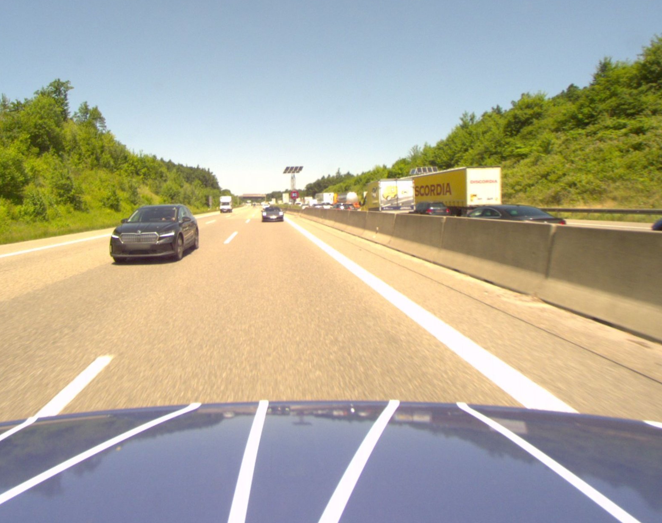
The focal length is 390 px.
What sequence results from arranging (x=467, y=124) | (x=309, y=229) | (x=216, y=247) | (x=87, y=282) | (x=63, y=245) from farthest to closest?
(x=467, y=124) → (x=309, y=229) → (x=63, y=245) → (x=216, y=247) → (x=87, y=282)

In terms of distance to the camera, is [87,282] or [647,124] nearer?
[87,282]

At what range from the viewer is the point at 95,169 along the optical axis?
46.9 meters

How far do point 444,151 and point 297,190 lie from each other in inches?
1369

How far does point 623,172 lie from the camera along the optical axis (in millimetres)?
32416

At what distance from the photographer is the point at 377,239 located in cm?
1463

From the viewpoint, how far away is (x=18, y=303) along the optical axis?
20.5 feet

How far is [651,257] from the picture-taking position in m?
4.92

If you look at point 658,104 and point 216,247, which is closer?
point 216,247

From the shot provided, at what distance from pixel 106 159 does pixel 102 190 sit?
20034 mm

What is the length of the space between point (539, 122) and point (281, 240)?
50495mm

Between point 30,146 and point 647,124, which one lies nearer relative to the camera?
point 647,124

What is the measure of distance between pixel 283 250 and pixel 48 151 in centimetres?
4426

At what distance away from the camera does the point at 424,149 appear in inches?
3182

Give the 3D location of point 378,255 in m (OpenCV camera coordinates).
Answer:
(1.27, -0.23, 11.87)

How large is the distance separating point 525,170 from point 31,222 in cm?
4725

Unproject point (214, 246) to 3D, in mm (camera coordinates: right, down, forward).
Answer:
(-4710, -585, 14762)

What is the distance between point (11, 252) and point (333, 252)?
12.7m

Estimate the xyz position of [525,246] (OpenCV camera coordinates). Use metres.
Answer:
(3.04, -0.30, 6.93)

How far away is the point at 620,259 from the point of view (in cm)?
528

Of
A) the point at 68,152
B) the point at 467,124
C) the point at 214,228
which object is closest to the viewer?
the point at 214,228

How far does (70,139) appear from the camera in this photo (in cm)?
4466

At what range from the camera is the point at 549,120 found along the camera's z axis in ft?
171
